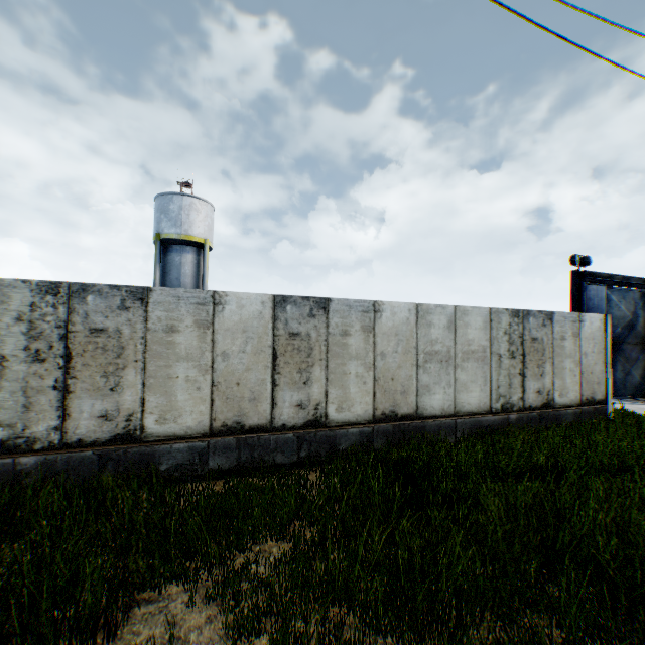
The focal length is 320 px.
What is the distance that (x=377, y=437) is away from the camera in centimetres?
769

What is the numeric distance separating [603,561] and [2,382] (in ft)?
28.9

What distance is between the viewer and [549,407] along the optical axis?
9703 millimetres

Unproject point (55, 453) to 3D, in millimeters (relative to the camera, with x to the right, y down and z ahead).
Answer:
(-4620, 2262, 5590)

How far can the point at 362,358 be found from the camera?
7660 mm

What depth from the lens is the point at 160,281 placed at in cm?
2311

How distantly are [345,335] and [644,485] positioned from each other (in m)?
5.75

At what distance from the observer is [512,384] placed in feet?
30.3

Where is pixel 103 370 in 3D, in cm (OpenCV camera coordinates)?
(-401, 87, 589)

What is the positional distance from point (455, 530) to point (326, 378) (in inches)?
149

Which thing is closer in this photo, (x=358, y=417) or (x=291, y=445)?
(x=291, y=445)

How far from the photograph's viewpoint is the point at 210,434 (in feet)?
21.2

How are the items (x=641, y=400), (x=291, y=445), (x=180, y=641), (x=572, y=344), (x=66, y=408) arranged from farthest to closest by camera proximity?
(x=641, y=400) → (x=572, y=344) → (x=291, y=445) → (x=66, y=408) → (x=180, y=641)

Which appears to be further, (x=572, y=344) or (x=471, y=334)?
(x=572, y=344)

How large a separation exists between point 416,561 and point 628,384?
19.2 meters

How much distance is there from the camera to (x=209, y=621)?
3.29 m

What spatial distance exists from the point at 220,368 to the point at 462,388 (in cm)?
622

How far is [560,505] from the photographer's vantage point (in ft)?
16.5

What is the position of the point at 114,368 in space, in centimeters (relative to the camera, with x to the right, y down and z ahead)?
(-384, 85, 595)

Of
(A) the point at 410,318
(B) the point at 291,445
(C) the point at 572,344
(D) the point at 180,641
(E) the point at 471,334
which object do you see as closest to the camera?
(D) the point at 180,641

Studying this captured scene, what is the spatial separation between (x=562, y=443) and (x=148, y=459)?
9.23 metres

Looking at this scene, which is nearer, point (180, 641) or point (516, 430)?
point (180, 641)

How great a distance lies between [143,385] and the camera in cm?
611
